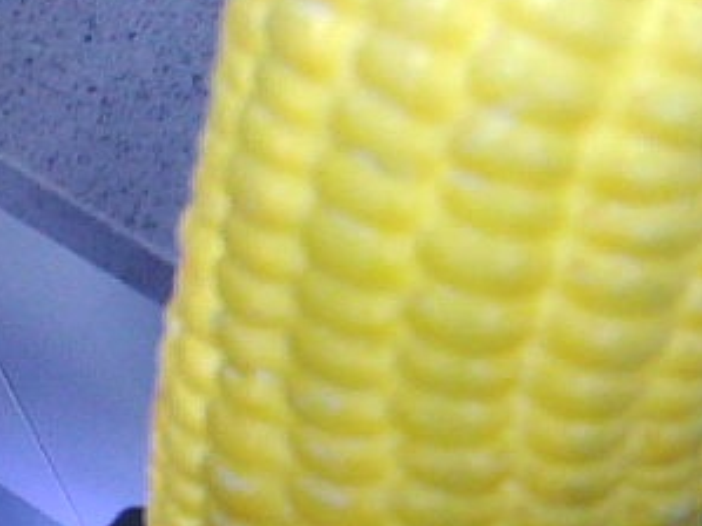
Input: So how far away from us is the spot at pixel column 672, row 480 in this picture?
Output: Roughly 87 millimeters.
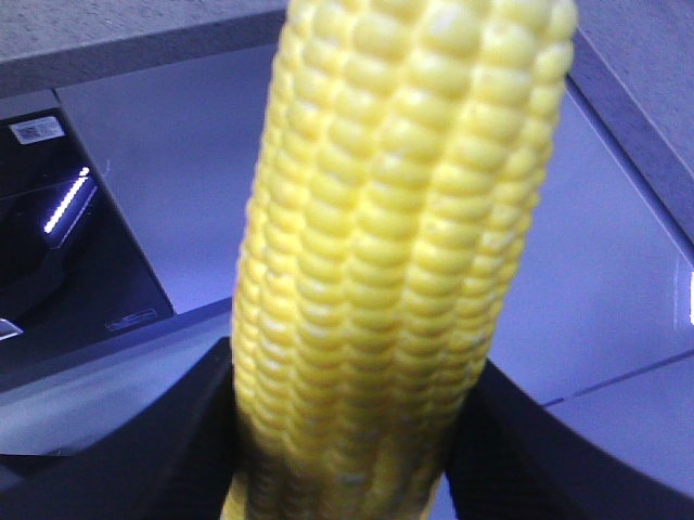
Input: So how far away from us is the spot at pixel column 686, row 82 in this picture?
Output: Roughly 472 millimeters.
